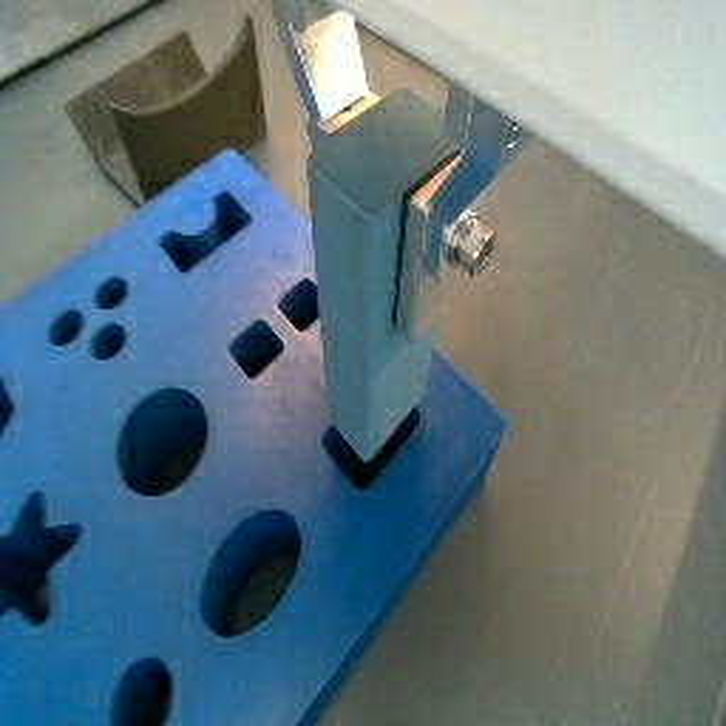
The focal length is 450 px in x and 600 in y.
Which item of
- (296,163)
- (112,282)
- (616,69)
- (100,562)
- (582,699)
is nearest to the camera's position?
(616,69)

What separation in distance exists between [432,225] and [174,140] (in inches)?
10.77

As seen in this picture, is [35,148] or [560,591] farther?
[35,148]

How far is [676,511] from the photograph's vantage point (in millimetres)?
245

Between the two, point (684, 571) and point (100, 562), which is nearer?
point (100, 562)

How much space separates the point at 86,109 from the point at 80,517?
0.922 ft

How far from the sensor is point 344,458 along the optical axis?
9.38 inches

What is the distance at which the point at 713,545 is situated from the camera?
23.7 centimetres

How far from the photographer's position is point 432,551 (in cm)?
22.1

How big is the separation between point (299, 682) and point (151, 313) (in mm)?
161

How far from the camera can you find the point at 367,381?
0.509ft

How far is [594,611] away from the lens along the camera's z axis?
222 mm

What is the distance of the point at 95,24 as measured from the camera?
0.461 meters

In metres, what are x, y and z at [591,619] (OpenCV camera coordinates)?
(0.119, 0.096, 0.221)

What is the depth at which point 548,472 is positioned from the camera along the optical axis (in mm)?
255

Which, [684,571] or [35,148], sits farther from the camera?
[35,148]

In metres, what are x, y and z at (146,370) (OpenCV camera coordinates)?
(-0.106, 0.002, 0.225)

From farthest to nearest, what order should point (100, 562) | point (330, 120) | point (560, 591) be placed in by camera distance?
point (560, 591), point (100, 562), point (330, 120)

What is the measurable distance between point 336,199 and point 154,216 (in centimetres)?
19.8

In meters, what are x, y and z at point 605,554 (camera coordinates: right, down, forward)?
(0.134, 0.075, 0.235)

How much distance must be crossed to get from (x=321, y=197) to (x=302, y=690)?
13.2cm

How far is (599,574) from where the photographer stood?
23.0 cm

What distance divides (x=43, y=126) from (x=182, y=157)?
0.171 m
